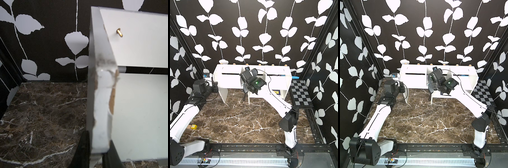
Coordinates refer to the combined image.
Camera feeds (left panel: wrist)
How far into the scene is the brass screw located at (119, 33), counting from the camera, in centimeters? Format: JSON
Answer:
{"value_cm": 13.0}
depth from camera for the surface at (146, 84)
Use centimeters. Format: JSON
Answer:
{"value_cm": 18.8}
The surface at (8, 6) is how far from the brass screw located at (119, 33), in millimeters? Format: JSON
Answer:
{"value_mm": 388}
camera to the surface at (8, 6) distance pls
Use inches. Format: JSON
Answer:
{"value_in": 13.0}
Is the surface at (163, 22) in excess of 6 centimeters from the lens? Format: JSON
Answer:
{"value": true}
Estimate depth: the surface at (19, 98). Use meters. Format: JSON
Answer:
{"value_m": 0.471}
